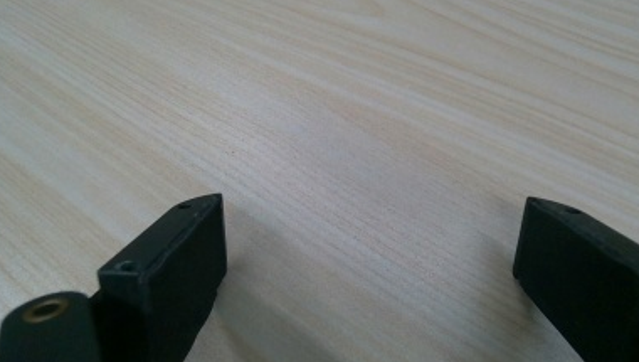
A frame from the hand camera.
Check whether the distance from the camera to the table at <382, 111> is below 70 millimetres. no
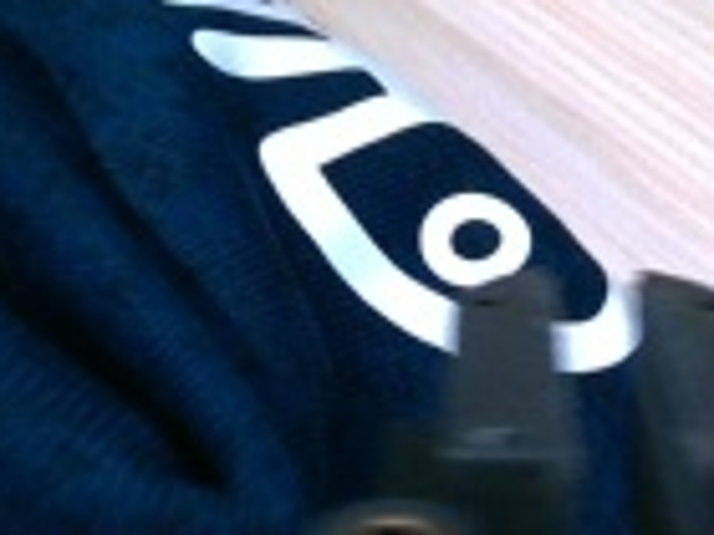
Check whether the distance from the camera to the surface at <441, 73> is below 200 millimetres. no
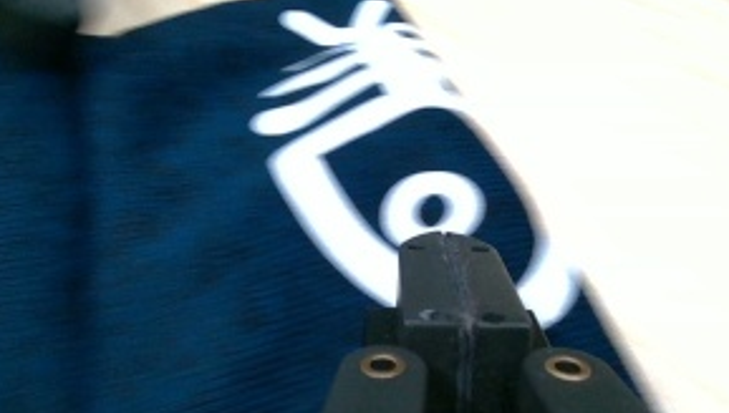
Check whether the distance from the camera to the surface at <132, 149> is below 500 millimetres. yes
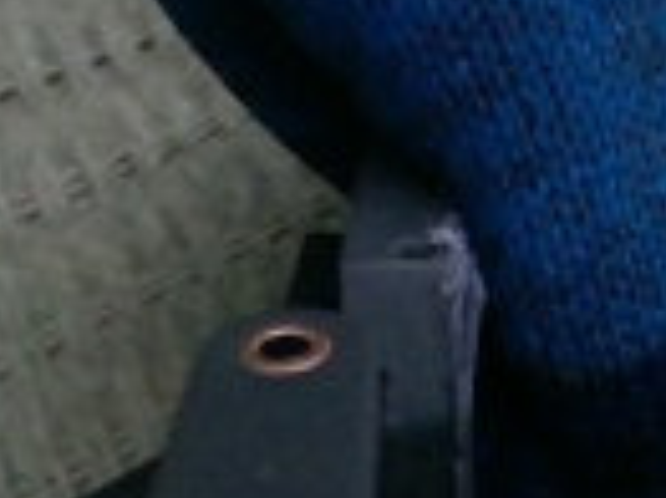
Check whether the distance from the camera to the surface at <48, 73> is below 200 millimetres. no
